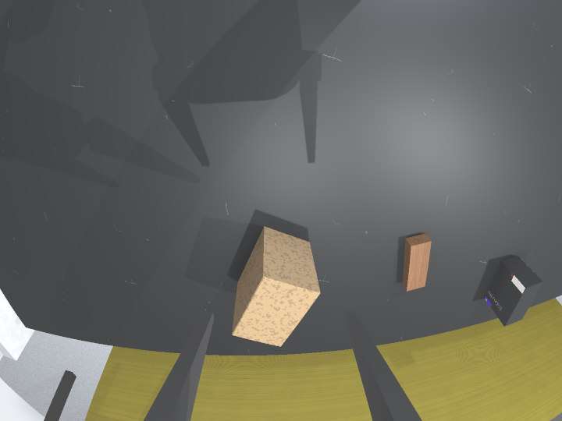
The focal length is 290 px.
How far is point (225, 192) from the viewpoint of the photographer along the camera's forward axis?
269 mm

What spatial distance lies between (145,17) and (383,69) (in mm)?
212

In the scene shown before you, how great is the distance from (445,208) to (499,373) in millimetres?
722

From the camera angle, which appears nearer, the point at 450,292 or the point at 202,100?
the point at 202,100

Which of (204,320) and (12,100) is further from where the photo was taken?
(12,100)

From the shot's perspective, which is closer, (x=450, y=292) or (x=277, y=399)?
(x=450, y=292)

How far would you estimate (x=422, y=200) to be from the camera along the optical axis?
0.28 meters

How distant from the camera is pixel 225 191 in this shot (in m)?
0.27

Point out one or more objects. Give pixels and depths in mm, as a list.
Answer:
- block [416,261]: 300 mm
- box [275,288]: 225 mm

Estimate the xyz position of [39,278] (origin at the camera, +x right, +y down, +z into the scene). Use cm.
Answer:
(-36.7, 10.4, 31.9)

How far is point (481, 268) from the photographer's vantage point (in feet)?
1.10

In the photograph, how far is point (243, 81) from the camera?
222mm

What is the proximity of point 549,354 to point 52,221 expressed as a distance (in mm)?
1289

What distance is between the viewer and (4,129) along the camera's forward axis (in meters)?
0.22

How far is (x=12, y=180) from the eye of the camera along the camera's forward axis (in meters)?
0.25

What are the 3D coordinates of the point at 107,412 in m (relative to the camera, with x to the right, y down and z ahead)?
(-0.457, 0.531, 0.527)

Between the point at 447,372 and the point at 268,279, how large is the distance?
0.74 m

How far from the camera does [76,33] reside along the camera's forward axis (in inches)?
7.28
